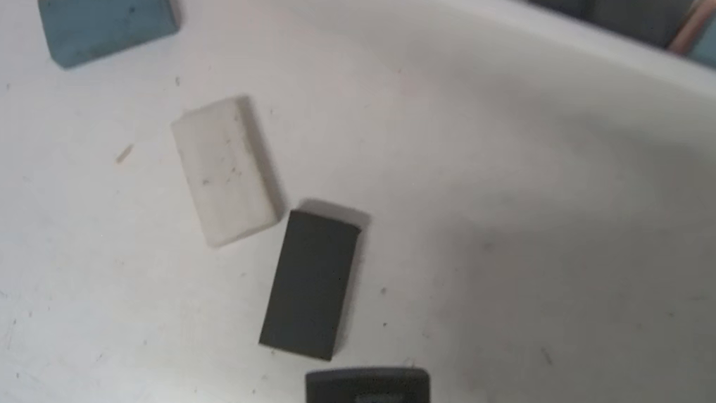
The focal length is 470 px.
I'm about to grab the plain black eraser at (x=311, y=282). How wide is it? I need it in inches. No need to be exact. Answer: About 1 inch.
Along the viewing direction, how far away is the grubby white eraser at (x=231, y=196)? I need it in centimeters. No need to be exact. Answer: Maybe 17 centimeters.
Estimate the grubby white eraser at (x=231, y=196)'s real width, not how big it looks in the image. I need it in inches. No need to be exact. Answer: 1 inch or so.
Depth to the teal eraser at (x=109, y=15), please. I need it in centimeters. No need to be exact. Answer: I'd say 17 centimeters.
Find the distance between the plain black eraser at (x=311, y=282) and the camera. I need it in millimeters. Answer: 161 millimeters or so.
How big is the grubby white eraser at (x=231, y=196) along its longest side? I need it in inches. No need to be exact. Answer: My estimate is 2 inches.
